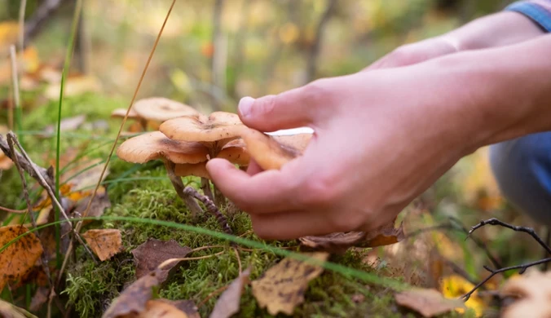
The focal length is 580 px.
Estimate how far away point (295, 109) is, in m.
0.30
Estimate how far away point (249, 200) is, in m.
0.28
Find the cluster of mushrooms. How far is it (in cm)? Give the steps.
Location: (202, 144)
Endpoints: (112, 115), (298, 154)
Apparent span = √((298 - 112)² + (154 - 115)²) = 190 px
True span ≈ 10.7 cm
Depth = focal length × true span / apparent span = 580 × 10.7 / 190 = 32.7 cm
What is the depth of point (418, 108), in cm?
28.6
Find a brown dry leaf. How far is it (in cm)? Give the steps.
Location: (355, 239)
Endpoints: (302, 245), (403, 234)
Apparent span = √((403 - 302)² + (245 - 234)²) = 102 px
True span ≈ 5.3 cm
Depth = focal length × true span / apparent span = 580 × 5.3 / 102 = 30.1 cm
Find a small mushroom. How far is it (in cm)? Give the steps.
Location: (165, 154)
Endpoints: (130, 138), (200, 209)
Apparent span = √((200 - 130)² + (209 - 138)²) = 100 px
True span ≈ 5.6 cm
Depth = focal length × true span / apparent span = 580 × 5.6 / 100 = 32.5 cm
